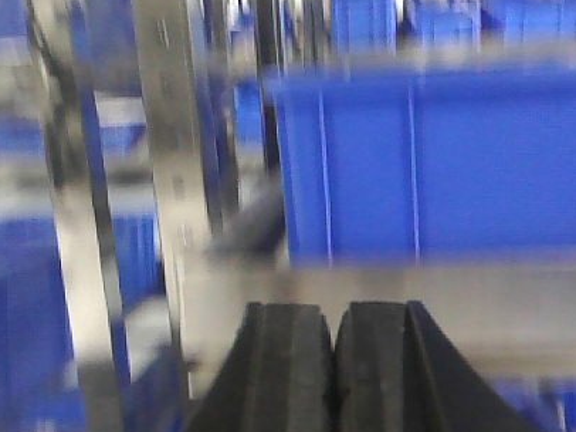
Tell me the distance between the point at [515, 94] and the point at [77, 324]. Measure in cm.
Approximately 44.7 cm
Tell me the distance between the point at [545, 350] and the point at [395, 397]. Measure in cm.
Approximately 47.6 cm
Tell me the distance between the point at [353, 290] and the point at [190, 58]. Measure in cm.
Approximately 24.7 cm
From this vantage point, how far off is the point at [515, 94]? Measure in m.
Approximately 0.497 m
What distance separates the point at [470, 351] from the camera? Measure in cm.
Approximately 53.6 cm
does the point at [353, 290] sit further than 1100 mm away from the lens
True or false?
False
